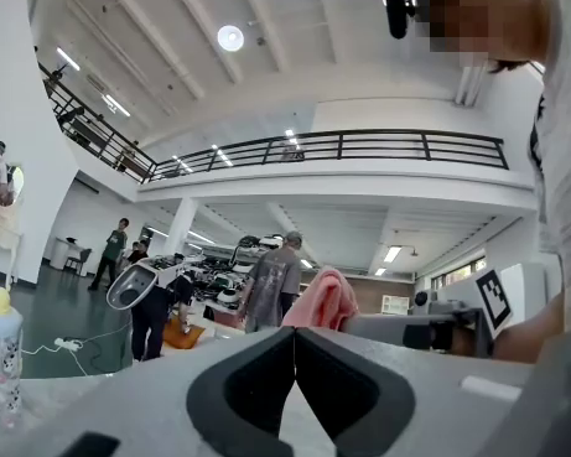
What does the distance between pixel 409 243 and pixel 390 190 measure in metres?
2.442

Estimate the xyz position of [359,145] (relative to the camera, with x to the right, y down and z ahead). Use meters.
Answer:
(1.160, -1.320, 2.684)

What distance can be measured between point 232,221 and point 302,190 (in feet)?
10.243

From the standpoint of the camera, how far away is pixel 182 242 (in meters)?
3.127

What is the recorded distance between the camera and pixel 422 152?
2273mm

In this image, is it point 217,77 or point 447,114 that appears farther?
point 217,77

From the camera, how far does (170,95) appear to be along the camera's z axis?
5060 millimetres

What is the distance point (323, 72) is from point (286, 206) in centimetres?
360.2

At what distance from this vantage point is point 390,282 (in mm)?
5592

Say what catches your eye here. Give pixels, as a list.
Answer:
- cloth (326,296)

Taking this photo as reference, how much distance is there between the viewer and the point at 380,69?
327.6 centimetres

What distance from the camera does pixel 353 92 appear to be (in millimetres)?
3369

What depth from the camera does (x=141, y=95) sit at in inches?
191.82

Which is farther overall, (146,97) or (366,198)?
(146,97)

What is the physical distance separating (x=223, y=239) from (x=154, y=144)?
4391mm

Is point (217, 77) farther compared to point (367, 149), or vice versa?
point (217, 77)

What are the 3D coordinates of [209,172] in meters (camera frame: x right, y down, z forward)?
(-1.372, -1.015, 3.212)

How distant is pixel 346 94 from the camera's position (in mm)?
3421
